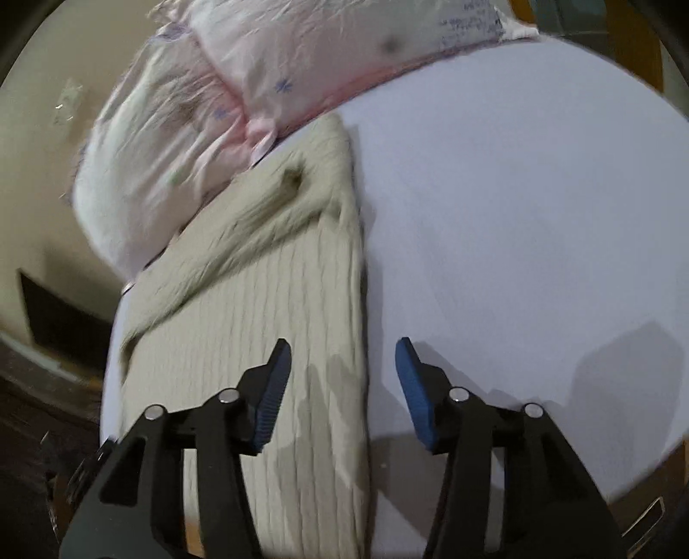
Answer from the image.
(1) Am I right that the sweater at (259,327) is closer to the camera than point (163,164), or not?
Solution: yes
(2) Is the distance from the camera to point (423,397) greater than the distance to point (333,422)?
Solution: no
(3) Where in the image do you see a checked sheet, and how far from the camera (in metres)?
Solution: checked sheet not visible
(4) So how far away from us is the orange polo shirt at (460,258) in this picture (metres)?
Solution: orange polo shirt not found
